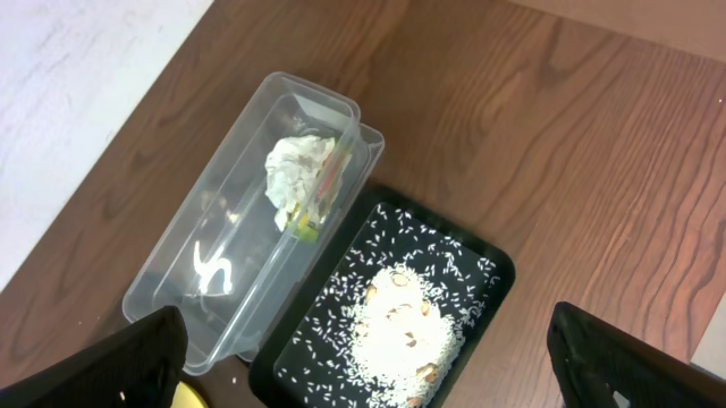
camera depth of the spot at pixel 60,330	53 centimeters
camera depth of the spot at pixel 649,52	42 centimeters
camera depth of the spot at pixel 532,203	41 centimeters
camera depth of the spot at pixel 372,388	40 centimeters
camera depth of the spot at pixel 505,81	46 centimeters
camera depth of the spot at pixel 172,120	59 centimeters
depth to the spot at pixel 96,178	60 centimeters
